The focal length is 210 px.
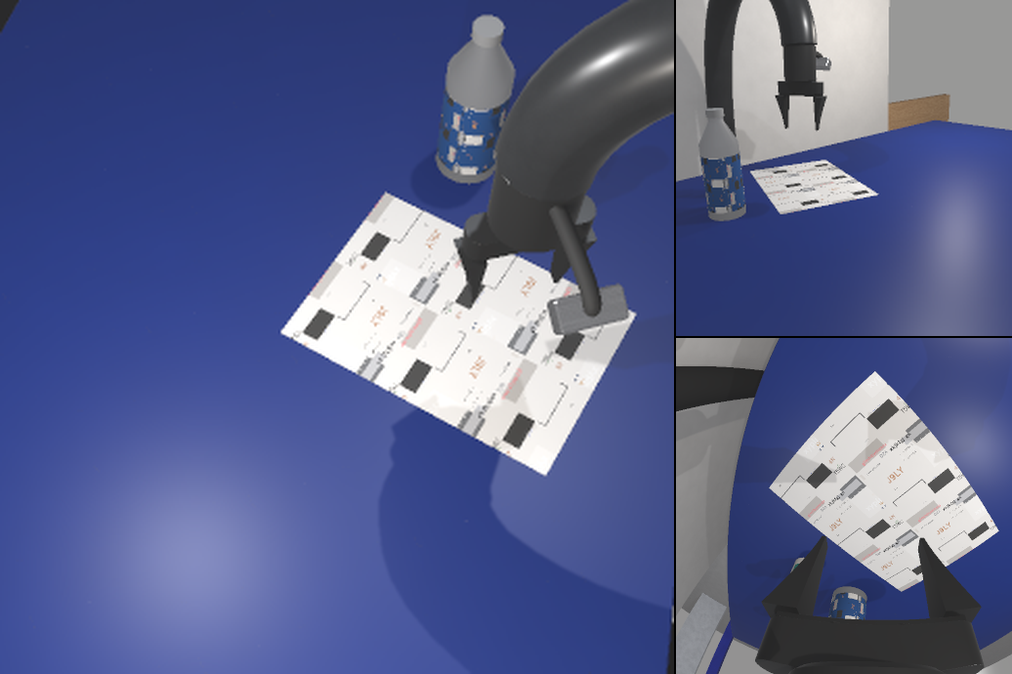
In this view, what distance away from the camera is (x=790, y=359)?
0.201 metres

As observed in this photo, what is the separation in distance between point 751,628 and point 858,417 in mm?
716

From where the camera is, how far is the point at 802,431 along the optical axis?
0.803ft

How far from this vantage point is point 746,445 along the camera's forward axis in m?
0.264

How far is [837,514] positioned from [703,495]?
619 millimetres

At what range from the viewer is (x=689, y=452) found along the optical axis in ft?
1.563

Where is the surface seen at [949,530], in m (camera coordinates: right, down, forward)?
(0.156, 0.038, 0.283)

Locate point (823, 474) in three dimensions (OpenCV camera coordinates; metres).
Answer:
(-0.026, -0.041, 0.269)

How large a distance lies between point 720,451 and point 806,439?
1.855 ft

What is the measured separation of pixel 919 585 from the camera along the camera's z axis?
351 millimetres

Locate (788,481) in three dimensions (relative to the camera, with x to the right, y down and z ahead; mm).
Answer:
(-77, -33, 283)

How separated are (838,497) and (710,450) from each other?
0.550m

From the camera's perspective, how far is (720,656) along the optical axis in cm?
112.2

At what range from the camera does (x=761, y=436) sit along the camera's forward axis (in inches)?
10.07

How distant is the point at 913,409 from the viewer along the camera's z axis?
8.31 inches

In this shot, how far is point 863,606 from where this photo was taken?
1.152 feet

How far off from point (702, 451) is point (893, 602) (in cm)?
66.5
